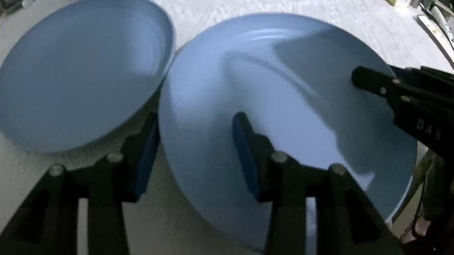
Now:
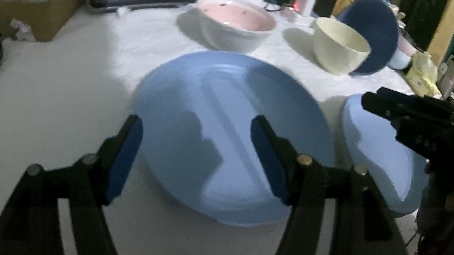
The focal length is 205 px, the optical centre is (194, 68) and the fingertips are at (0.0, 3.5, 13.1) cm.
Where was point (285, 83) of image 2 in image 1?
[137, 6]
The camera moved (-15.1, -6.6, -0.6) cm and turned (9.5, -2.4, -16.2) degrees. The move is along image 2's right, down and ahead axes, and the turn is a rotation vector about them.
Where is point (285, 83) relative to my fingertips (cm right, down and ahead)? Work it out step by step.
Match in image 1: (137, 6)
Lens distortion: too large to triangulate
Depth: about 23.1 cm
Right of the camera: about 11.0 cm
Down from the camera: about 1.8 cm
From the fingertips = (right, down, depth) - fingertips = (11.0, 1.8, 23.1) - (0.0, 3.5, 13.1) = (11.0, -1.7, 10.0) cm
Would the fingertips close on that exact spot? no
